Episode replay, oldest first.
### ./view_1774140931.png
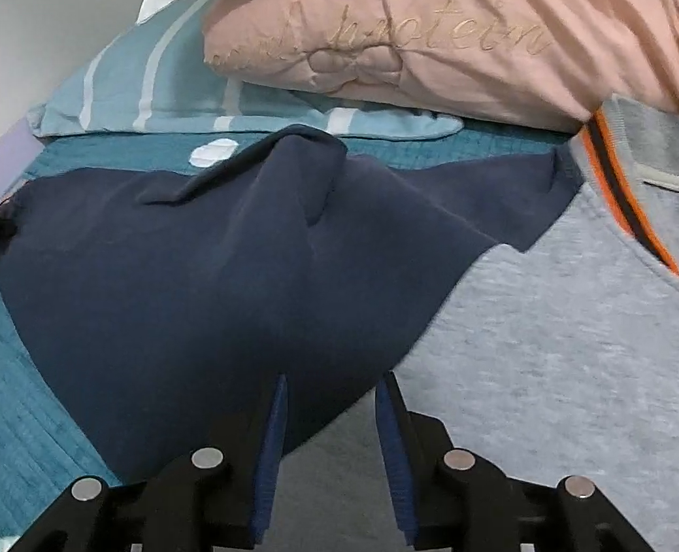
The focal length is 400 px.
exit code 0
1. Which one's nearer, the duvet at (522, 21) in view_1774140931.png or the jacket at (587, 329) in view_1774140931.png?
The jacket, I think.
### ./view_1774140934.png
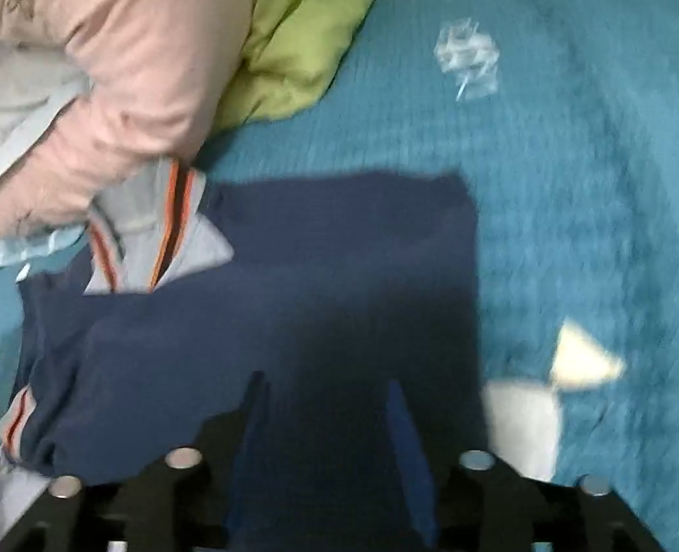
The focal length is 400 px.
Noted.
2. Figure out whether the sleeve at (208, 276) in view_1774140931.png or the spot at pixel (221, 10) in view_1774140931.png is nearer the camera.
The sleeve at (208, 276) in view_1774140931.png, I think.
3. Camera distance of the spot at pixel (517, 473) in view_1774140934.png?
2.8 inches from the camera.
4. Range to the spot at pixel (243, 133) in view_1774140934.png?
Roughly 12.0 inches.
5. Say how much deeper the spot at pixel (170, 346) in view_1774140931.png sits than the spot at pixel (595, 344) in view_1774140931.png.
The spot at pixel (170, 346) in view_1774140931.png is farther by 1.2 inches.
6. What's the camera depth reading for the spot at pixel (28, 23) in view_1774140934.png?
It's 7.2 inches away.
